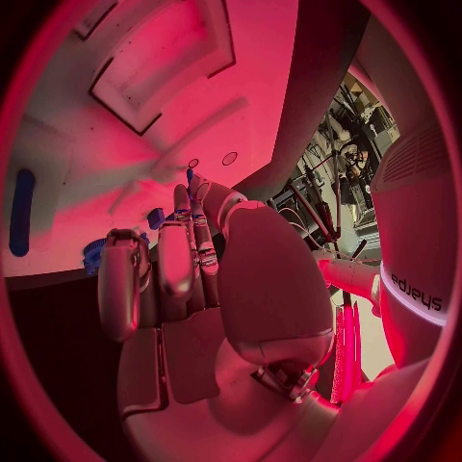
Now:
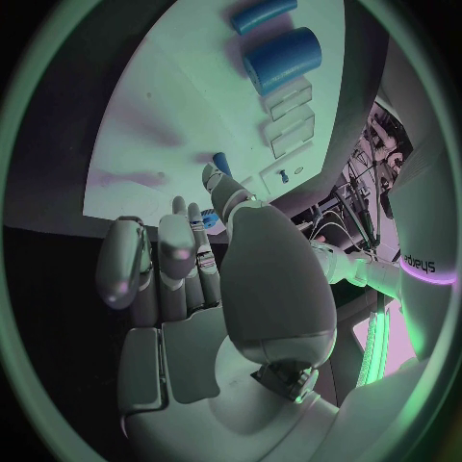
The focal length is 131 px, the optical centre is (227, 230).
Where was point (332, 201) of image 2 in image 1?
[286, 194]
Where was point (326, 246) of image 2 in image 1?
hidden
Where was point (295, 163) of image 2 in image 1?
[216, 144]
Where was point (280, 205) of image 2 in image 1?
hidden
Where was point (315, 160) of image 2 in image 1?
[259, 140]
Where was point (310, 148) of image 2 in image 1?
[245, 114]
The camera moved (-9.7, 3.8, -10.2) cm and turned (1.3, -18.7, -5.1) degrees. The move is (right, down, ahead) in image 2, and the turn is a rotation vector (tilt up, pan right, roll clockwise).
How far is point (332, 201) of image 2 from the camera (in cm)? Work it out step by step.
Same point in image 1: (286, 194)
Lens distortion: too large to triangulate
Depth by eye ≈ 115.1 cm
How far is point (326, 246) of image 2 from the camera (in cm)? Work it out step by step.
Same point in image 1: hidden, so can't triangulate
Depth by eye ≈ 32.1 cm
